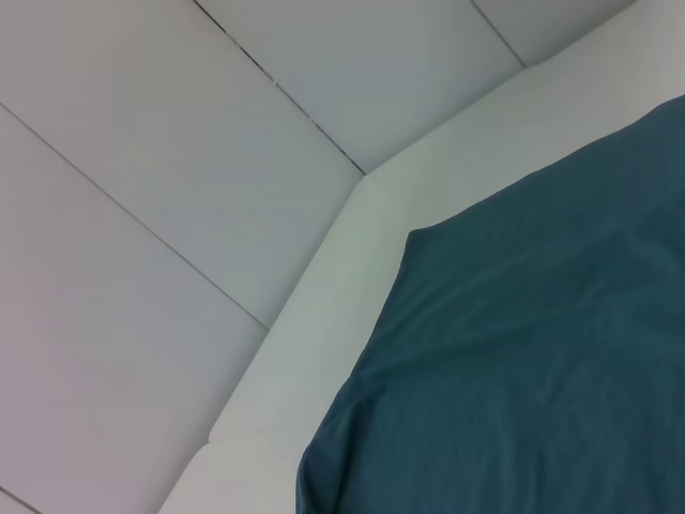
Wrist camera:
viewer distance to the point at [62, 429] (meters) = 0.832
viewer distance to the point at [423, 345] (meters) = 0.610
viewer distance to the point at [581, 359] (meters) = 0.437
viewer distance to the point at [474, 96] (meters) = 1.015
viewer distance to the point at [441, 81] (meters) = 1.016
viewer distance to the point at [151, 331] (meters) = 0.935
